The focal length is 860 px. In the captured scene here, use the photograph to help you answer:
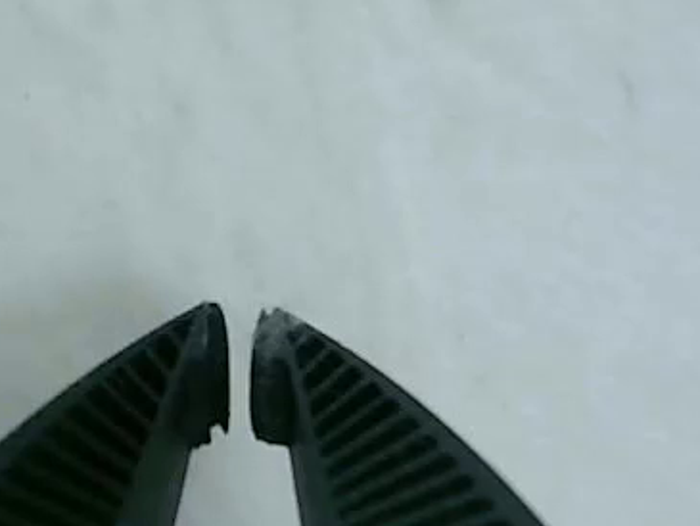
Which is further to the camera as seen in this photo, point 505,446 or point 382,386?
point 505,446

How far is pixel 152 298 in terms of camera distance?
164 mm

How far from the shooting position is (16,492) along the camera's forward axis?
9.4cm

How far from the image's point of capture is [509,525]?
93 mm

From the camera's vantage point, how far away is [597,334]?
0.621 feet

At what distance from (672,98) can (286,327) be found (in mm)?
118

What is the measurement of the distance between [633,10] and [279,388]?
0.432ft

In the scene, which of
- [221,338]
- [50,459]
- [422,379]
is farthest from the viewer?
[422,379]

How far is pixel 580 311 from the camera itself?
0.189 metres

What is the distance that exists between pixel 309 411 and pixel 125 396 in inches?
1.01

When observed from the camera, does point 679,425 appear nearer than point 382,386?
No

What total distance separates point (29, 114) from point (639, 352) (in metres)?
0.136

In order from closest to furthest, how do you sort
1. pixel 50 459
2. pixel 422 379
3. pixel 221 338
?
pixel 50 459 < pixel 221 338 < pixel 422 379

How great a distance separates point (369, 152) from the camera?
0.180 meters

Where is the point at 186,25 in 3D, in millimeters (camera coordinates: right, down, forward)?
(-33, -48, 173)

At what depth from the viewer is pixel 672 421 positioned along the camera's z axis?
0.629ft

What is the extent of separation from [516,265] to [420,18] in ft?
0.188

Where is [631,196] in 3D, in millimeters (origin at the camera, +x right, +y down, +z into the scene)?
(62, -15, 196)

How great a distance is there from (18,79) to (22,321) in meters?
0.047

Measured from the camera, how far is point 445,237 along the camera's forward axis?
0.599 ft

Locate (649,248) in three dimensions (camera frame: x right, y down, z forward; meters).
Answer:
(0.066, -0.003, 0.195)

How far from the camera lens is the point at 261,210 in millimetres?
172

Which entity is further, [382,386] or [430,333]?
[430,333]
